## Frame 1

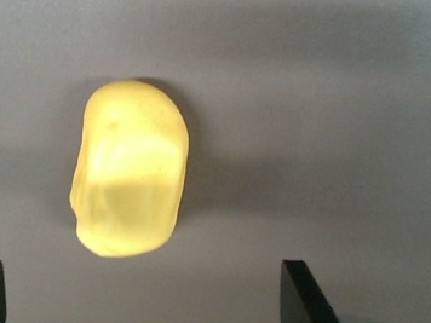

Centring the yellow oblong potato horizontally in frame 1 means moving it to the right.
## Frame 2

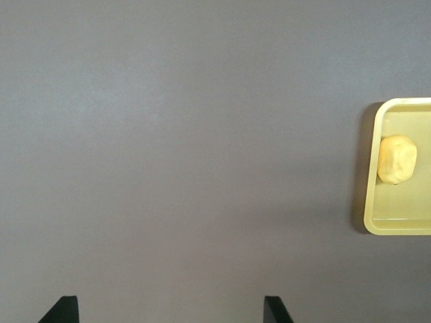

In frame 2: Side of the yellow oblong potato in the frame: right.
